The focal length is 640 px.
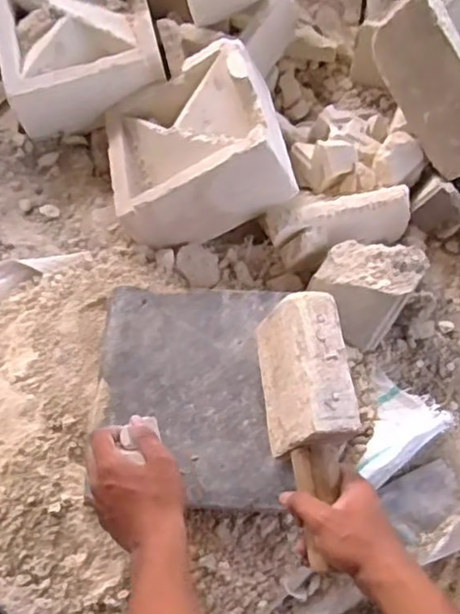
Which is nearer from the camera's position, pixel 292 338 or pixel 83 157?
pixel 292 338

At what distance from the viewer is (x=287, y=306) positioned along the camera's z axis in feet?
1.97

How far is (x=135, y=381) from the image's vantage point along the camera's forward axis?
2.210 ft

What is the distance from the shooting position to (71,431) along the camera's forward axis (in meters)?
0.65

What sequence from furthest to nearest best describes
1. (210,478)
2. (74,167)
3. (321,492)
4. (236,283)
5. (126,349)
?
(74,167) > (236,283) > (126,349) > (210,478) > (321,492)

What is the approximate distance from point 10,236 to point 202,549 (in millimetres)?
465

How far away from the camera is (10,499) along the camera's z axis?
0.61m

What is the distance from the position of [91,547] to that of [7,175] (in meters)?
0.52

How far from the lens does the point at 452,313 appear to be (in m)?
0.82

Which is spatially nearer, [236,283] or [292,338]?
[292,338]

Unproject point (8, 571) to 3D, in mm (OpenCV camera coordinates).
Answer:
(-216, 257, 585)

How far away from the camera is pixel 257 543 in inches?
24.91

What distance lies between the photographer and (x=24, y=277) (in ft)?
2.56

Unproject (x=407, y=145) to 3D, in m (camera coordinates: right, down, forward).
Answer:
(0.222, -0.196, 0.834)

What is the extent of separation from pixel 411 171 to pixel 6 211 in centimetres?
52.6

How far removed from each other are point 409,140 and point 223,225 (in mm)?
257

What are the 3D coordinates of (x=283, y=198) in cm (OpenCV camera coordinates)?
(6.3, -12.3, 78.0)

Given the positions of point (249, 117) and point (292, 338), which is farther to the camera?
point (249, 117)

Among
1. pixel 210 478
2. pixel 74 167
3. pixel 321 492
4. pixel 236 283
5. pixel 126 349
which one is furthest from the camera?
pixel 74 167

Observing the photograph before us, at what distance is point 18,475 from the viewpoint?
24.36 inches

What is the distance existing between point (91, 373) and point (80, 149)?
366 millimetres

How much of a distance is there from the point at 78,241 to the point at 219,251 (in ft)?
0.59

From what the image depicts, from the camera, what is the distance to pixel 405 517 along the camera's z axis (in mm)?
674
